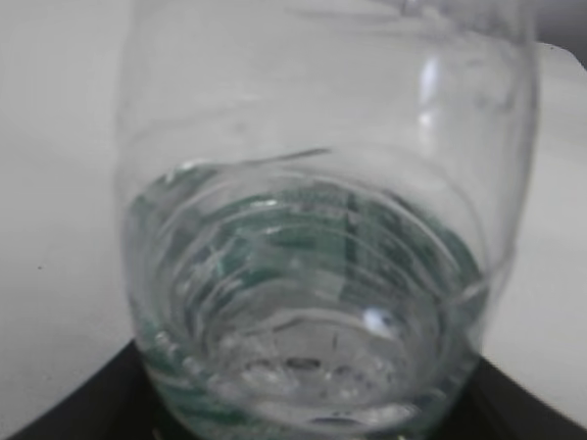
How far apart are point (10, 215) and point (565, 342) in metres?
0.23

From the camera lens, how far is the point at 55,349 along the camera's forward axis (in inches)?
6.52

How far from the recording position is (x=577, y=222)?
272 mm

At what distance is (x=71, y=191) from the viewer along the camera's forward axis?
22.5 centimetres

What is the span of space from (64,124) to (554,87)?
1.209 feet

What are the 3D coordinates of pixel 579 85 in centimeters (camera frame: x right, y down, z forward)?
(23.8, -11.3, 42.5)

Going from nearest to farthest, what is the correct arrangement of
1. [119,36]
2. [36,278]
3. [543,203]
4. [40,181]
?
[36,278], [40,181], [543,203], [119,36]

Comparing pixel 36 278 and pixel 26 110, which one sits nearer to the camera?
pixel 36 278

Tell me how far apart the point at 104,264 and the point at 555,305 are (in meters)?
0.19

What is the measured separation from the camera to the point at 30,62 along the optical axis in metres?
0.31

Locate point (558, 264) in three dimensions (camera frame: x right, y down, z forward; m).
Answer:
(0.126, 0.021, 0.243)

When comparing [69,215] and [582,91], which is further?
[582,91]

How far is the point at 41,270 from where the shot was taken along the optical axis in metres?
0.19

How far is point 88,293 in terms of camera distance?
185 millimetres

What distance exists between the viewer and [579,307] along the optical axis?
0.22 meters

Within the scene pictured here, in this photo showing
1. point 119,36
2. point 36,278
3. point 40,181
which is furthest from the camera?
point 119,36

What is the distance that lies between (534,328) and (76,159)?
21.9 centimetres

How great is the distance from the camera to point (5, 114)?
0.26 metres

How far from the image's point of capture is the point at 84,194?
0.738ft

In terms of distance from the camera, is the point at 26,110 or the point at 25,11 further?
the point at 25,11

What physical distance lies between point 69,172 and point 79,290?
0.245ft

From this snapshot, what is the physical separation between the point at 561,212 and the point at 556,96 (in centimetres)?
16.5

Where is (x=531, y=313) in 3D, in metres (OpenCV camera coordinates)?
(0.100, 0.039, 0.216)
